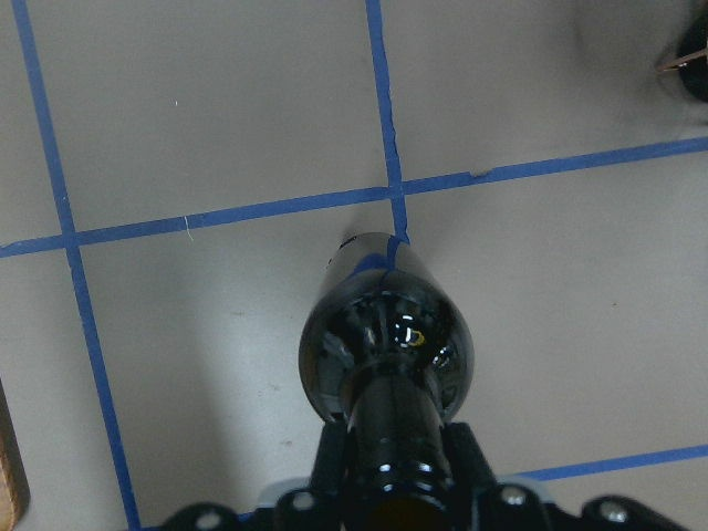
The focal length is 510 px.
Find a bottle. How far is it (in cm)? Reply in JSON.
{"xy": [387, 354], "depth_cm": 17.8}
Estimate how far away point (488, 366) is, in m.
0.392
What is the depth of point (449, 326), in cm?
19.6
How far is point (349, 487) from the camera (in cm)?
12.0
